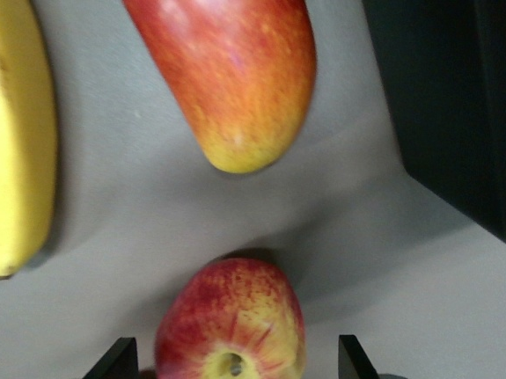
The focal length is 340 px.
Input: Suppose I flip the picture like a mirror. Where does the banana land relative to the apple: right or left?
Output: right
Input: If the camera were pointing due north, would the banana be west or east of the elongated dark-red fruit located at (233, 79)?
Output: west
